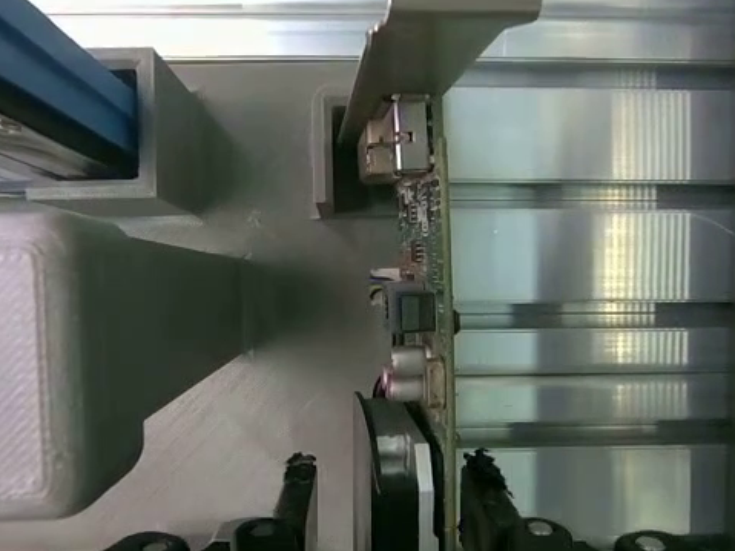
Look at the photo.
[request] Depth estimate for the surface at x=148, y=23, please. Answer in cm.
[reply] 19.7cm
[request] Distance of the surface at x=606, y=339 from camera < 8.3cm?
[reply] no
[request] Depth to the surface at x=312, y=28, please. Answer in cm.
[reply] 19.8cm
[request] How far does the camera sit from the surface at x=398, y=479, in cm?
[reply] 11.7cm
[request] the depth at the surface at x=482, y=234, in cm?
[reply] 19.9cm
[request] Kindly provide the distance between the surface at x=398, y=479 and the surface at x=312, y=28. Answer in cm.
[reply] 14.7cm
[request] Let me know the depth of the surface at x=568, y=114. Answer in cm.
[reply] 20.0cm
